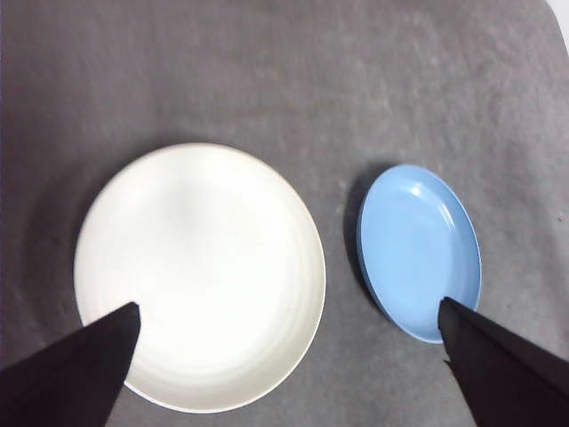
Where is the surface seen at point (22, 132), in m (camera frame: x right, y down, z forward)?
(-0.187, -0.056, 0.282)

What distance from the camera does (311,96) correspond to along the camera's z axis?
1.472ft

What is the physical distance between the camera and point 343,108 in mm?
473

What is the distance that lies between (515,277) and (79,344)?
0.628 meters

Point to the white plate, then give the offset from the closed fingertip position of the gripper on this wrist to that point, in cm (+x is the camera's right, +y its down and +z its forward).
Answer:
(200, 276), offset (-7.5, 2.1, 20.5)

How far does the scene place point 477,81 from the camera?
26.52 inches

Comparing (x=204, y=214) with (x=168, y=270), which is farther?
(x=204, y=214)

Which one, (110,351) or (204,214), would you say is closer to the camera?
(110,351)

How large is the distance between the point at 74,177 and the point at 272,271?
17.6 cm

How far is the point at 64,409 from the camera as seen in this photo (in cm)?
8.8

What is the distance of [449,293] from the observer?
1.601ft

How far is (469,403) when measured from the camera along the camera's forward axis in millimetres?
106

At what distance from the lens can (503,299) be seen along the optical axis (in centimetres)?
56.3

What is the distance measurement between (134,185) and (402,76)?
16.07 inches

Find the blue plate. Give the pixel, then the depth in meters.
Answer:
(418, 249), 0.478 meters

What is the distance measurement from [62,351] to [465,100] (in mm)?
667

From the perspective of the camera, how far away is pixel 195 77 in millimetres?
371

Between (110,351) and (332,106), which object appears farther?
(332,106)

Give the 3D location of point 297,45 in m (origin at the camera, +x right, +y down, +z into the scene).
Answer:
(0.007, -0.190, 0.456)
